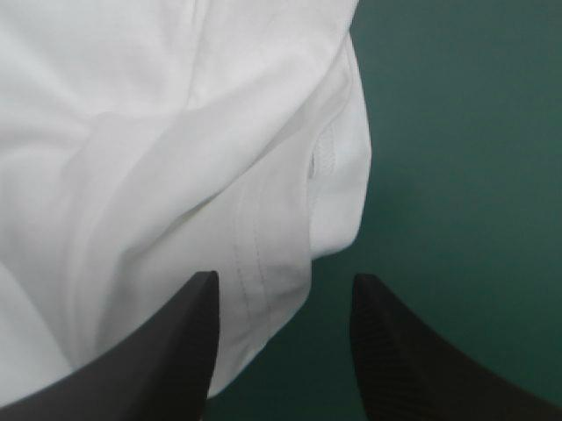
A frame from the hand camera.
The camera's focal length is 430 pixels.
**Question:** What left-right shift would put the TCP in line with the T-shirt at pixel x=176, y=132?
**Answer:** Left: 4.2 centimeters

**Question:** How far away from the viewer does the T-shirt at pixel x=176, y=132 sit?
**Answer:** 16.8 centimeters

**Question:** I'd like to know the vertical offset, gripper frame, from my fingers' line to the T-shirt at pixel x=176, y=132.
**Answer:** Up: 3.5 centimeters

